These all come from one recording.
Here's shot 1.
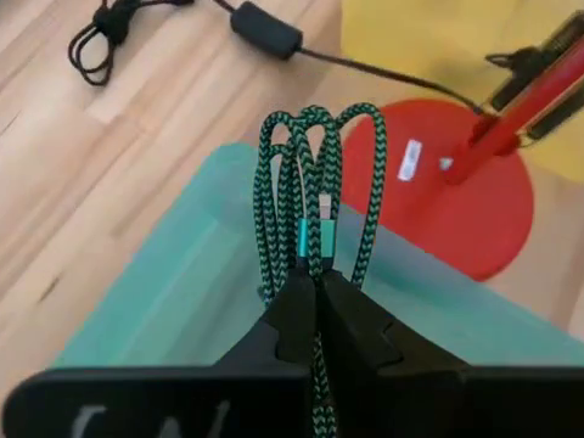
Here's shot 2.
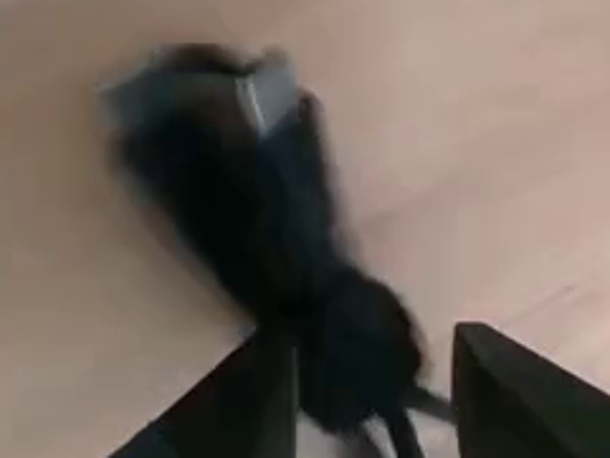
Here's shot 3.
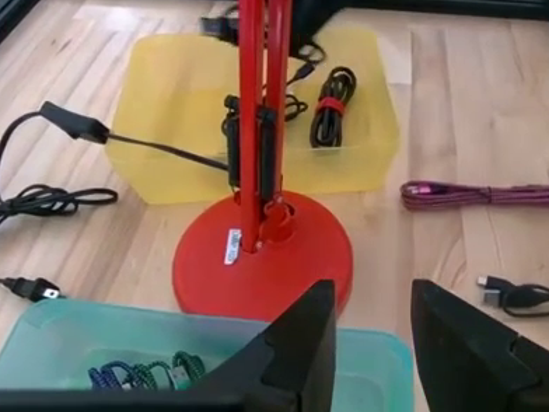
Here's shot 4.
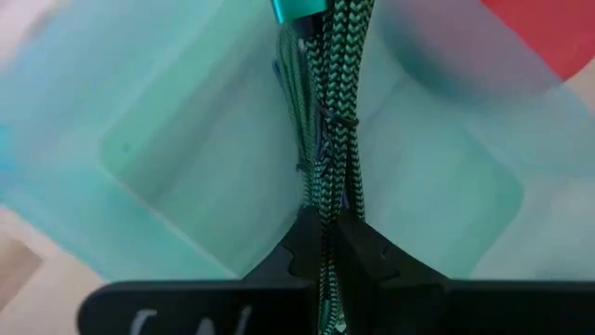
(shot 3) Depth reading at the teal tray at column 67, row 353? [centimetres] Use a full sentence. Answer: The distance from the camera to the teal tray at column 67, row 353 is 35.2 cm.
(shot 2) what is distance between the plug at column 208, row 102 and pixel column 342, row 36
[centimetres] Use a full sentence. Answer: Going straight from the plug at column 208, row 102 to pixel column 342, row 36 covers 2.3 cm.
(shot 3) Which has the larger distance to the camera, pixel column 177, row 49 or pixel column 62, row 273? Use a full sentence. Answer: Between pixel column 177, row 49 and pixel column 62, row 273, the object deeper in the scene is pixel column 177, row 49.
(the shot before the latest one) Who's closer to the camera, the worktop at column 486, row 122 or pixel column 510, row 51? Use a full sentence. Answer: Of pixel column 510, row 51 and the worktop at column 486, row 122, the one nearer the lens is the worktop at column 486, row 122.
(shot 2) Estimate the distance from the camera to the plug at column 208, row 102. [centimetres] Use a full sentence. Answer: Seen from the camera, the plug at column 208, row 102 lies at a depth of 10.4 cm.
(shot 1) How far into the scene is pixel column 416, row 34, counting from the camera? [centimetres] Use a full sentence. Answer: The picture puts pixel column 416, row 34 at a depth of 28.7 cm.
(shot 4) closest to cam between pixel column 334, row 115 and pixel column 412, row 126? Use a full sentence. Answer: Of pixel column 334, row 115 and pixel column 412, row 126, the one in front from the camera's view is pixel column 334, row 115.
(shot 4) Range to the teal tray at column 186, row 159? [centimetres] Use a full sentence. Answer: The estimated depth of the teal tray at column 186, row 159 from the camera is 18.5 cm.
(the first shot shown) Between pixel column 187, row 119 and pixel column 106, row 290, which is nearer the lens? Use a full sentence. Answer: Of pixel column 106, row 290 and pixel column 187, row 119, the shallower in depth is pixel column 106, row 290.
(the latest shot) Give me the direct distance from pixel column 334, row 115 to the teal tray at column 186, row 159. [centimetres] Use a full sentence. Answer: The real-world distance between pixel column 334, row 115 and the teal tray at column 186, row 159 is approximately 11.9 cm.
